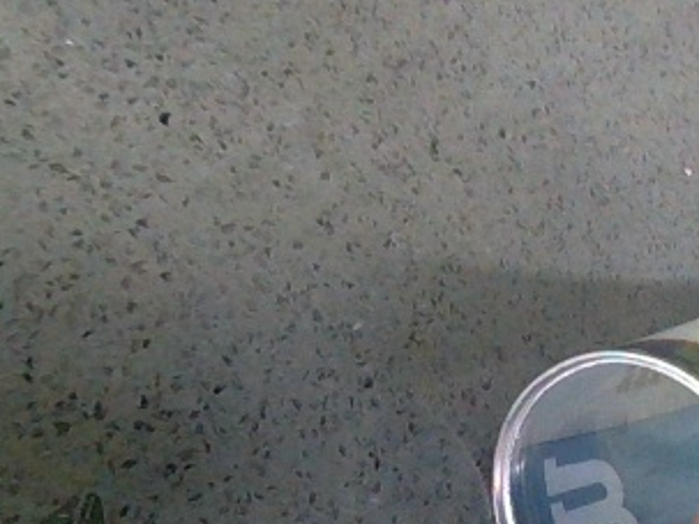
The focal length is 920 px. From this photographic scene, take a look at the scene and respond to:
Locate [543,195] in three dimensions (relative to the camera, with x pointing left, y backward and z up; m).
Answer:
(-0.060, -0.284, 0.020)

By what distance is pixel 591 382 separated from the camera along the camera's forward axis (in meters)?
0.219

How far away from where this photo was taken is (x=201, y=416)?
0.193 metres

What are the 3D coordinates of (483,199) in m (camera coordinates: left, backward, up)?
(-0.039, -0.266, 0.018)

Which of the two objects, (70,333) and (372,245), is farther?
(372,245)

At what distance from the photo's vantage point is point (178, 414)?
190mm

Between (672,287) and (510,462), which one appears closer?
(510,462)

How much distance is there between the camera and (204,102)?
0.215 m

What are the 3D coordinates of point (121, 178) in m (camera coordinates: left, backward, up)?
(0.048, -0.197, 0.017)

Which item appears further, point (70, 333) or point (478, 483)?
point (478, 483)

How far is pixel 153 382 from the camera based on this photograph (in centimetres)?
18.9

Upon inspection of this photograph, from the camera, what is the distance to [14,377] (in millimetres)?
172

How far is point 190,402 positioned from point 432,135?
0.109 m

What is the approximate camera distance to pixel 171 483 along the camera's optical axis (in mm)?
185

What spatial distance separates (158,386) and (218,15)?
3.57 inches

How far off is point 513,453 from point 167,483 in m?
0.095

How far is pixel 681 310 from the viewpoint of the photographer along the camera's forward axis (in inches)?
12.54

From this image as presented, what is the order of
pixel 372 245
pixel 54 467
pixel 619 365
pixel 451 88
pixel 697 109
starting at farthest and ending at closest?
pixel 697 109, pixel 451 88, pixel 372 245, pixel 619 365, pixel 54 467

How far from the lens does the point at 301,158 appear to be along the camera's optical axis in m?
0.228

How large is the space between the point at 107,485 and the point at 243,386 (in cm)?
3.8

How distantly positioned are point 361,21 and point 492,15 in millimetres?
56

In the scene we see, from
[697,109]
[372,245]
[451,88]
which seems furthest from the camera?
[697,109]
